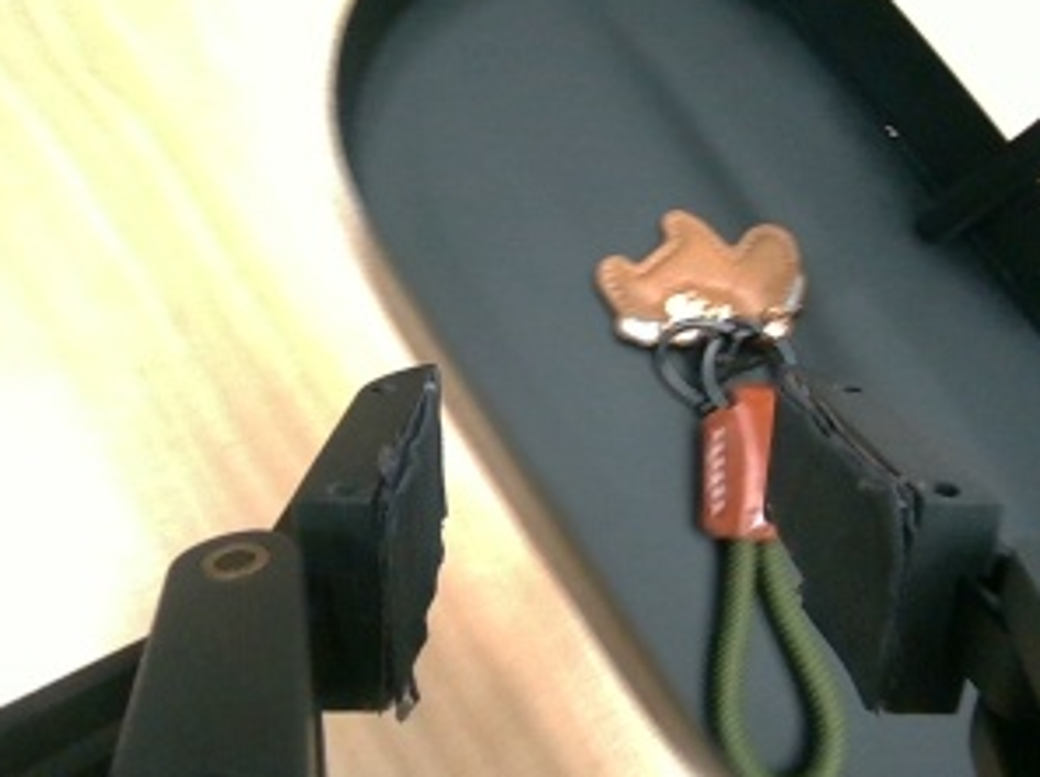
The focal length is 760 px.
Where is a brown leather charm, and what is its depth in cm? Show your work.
Pixel: (705, 278)
Edges: (597, 283), (799, 267)
Size in the image = sqrt((799 - 597)^2 + (283 - 267)^2) = 203 px
Physical size: about 5.9 cm
Distance from the camera = focal length * physical size / size in the image = 760 * 5.9 / 203 = 22.1 cm
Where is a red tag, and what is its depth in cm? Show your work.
Pixel: (740, 425)
Edges: (738, 386), (738, 537)
Size in the image = 537 - 386 = 151 px
Physical size: about 4.0 cm
Distance from the camera = focal length * physical size / size in the image = 760 * 4.0 / 151 = 20.1 cm
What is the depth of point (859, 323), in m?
0.22
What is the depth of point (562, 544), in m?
0.20
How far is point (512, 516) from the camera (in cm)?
20.0
